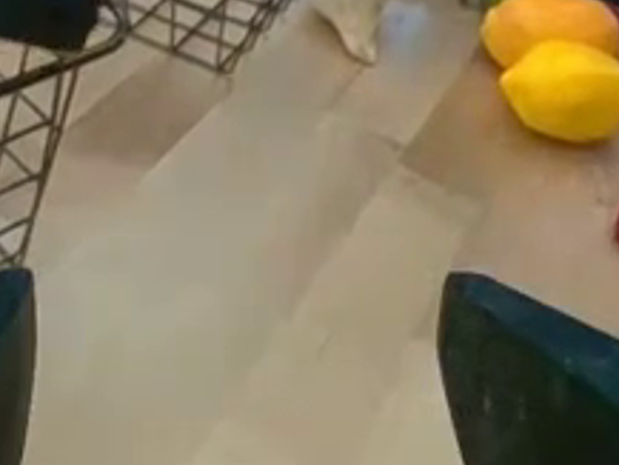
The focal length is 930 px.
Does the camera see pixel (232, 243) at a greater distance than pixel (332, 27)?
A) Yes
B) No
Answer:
B) No
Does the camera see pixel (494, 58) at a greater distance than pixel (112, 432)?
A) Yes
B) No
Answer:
A) Yes
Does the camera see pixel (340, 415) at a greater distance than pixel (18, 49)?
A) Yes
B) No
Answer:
B) No
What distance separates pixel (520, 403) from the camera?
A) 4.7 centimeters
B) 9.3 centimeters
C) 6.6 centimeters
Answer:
B) 9.3 centimeters
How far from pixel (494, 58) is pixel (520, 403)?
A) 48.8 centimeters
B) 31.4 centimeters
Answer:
A) 48.8 centimeters
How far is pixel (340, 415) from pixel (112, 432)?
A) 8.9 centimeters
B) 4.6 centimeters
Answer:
A) 8.9 centimeters
